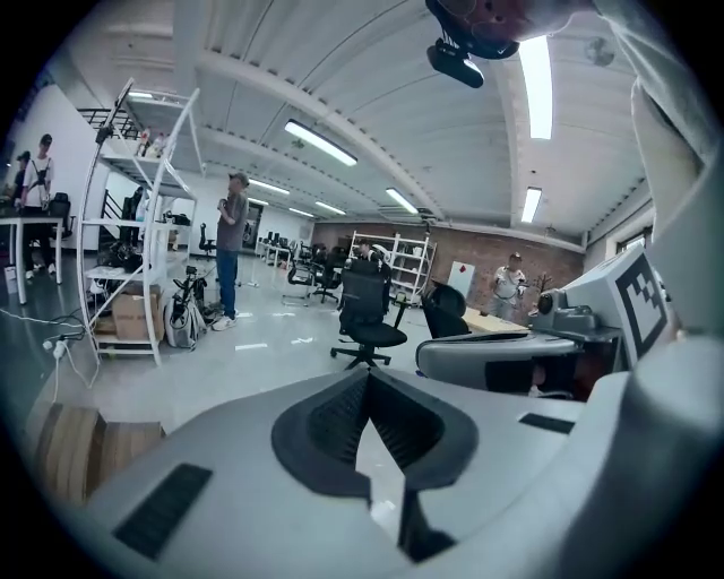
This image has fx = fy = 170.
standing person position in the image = (232,244)
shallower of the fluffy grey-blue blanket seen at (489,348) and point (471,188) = not in this picture
